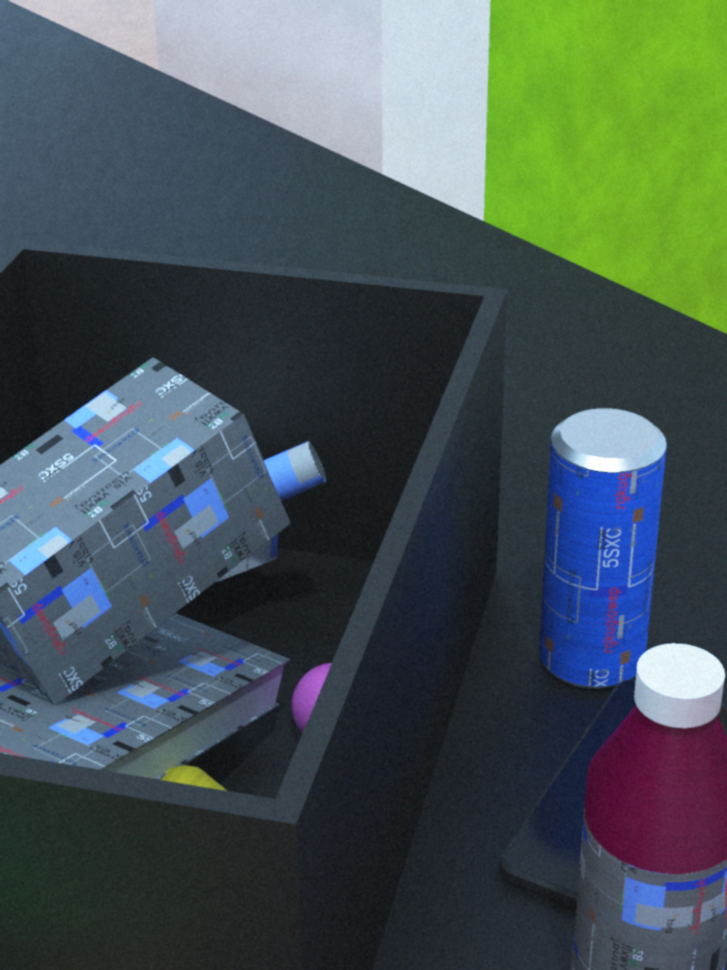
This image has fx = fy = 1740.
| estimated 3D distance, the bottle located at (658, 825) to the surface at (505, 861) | 16 cm |
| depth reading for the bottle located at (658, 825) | 61 cm |
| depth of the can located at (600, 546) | 81 cm |
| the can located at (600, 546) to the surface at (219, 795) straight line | 31 cm |
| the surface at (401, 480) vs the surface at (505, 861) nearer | the surface at (505, 861) |
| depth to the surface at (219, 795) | 56 cm |
